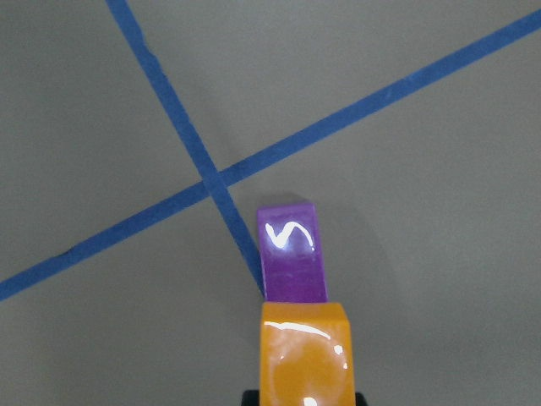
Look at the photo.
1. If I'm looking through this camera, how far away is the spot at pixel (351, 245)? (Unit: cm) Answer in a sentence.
The image puts the spot at pixel (351, 245) at a depth of 22.9 cm.
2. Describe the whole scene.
A shiny orange block sits at the bottom edge of the view, with small dark parts showing on either side of it. A purple block lies just beyond it on a plain grey surface. Two blue lines cross on the surface near the purple block.
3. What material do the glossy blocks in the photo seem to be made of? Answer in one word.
Plastic
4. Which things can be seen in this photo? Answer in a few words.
Orange block, purple block, crossing blue lines, grey surface
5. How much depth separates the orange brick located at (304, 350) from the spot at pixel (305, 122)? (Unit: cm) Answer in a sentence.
The range offset of the spot at pixel (305, 122) beyond the orange brick located at (304, 350) is 8.5 cm.
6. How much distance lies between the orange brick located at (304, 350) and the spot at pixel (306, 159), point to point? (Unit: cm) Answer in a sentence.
The distance separating the orange brick located at (304, 350) and the spot at pixel (306, 159) is roughly 11.6 cm.
